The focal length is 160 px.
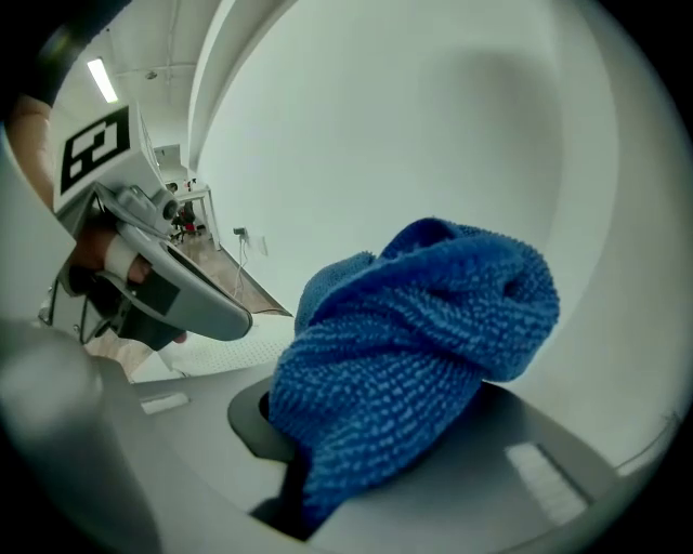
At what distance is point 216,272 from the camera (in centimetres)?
117.9

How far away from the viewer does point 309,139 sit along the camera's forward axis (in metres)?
0.333

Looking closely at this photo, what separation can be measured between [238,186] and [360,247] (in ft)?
2.681

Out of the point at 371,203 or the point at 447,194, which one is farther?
the point at 371,203

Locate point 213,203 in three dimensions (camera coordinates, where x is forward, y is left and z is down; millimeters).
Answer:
(1312, 1337, -716)

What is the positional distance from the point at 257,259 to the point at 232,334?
2.698 ft

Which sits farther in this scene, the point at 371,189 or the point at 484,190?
the point at 371,189

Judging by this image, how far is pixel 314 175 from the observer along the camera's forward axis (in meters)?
0.368

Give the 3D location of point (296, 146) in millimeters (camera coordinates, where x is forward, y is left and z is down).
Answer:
(371, 138, -351)

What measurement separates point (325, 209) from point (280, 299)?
534 millimetres

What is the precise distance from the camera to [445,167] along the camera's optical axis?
194 millimetres

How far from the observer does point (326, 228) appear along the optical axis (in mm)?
407

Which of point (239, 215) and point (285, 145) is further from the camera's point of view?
point (239, 215)

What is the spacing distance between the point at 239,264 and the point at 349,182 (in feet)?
3.830

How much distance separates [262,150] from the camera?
19.01 inches

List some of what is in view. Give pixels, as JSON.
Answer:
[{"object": "cloth", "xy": [406, 347]}]

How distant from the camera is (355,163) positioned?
0.288 metres

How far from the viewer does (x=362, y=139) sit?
0.257 metres
